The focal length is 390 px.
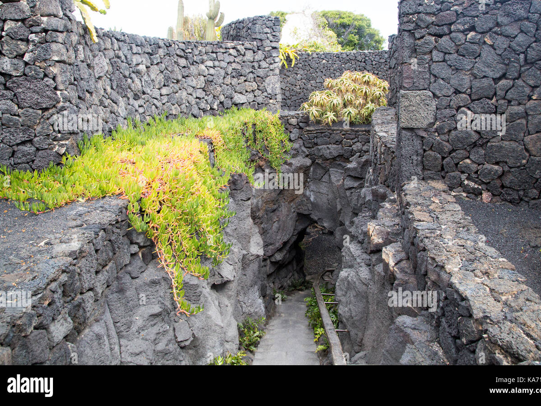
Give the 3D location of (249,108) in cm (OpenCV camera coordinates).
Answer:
(-61, -276, 1162)

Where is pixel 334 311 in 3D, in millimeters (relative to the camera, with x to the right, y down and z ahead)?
(1585, 2690, 9765)

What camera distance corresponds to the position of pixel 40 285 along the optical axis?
122 inches

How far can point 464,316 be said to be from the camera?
3.36 m

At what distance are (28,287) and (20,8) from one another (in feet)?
12.5

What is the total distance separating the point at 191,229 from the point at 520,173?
4618 mm

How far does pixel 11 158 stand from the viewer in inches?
203

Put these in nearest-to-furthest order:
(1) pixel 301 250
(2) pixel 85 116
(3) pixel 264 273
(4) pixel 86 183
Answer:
(4) pixel 86 183 < (2) pixel 85 116 < (3) pixel 264 273 < (1) pixel 301 250

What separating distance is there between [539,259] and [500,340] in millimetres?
1715

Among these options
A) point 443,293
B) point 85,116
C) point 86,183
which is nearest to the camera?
point 443,293

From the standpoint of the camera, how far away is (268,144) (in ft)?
35.9

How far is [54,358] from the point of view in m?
3.07

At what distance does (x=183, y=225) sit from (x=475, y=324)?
346 cm

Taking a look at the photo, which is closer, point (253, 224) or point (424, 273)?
point (424, 273)

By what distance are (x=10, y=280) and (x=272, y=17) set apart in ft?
34.9

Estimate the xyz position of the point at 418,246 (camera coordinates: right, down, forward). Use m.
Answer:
(1.73, 0.51, 4.57)

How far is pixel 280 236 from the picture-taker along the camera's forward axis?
38.8 ft

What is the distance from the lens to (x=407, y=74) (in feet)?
19.0

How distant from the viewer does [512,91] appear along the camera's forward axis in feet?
17.5

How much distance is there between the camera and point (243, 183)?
27.1 feet

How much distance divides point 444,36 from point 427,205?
2.43m

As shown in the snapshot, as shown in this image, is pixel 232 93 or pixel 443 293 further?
pixel 232 93
